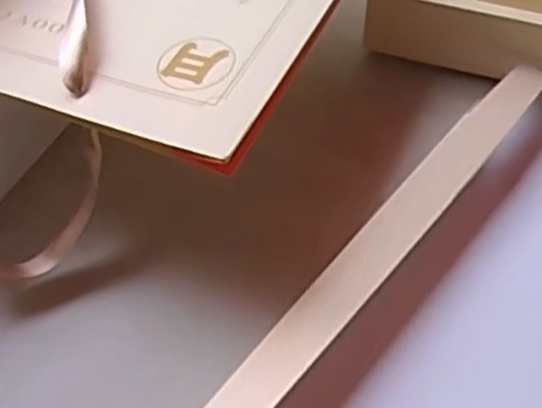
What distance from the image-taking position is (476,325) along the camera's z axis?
18.06 inches

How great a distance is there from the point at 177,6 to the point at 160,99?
0.078 meters

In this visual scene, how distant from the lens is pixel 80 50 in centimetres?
42.4

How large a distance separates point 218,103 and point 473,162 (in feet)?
0.546

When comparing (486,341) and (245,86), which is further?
(486,341)

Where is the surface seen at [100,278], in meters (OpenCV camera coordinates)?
(-0.104, 0.045, 0.473)

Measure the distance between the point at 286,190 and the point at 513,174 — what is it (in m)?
0.147

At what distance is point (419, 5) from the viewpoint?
1.761 ft

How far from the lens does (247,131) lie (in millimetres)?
387

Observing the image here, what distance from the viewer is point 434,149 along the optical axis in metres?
0.485

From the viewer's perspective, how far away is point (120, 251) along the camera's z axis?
1.592 ft

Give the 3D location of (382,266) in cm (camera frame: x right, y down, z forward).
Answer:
(6.0, 3.3, 43.2)

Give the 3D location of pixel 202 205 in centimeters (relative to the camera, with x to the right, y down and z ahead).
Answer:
(-4.6, 0.1, 51.1)

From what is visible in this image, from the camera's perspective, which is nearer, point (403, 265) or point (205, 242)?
point (403, 265)

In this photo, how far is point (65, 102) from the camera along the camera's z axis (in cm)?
41.3

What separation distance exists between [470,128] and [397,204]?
0.077m

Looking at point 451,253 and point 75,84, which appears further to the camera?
point 451,253

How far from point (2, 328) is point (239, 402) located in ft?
0.515

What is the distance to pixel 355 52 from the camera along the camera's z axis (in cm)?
58.6

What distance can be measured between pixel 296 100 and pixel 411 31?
0.316 ft

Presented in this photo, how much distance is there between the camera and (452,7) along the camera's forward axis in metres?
0.535
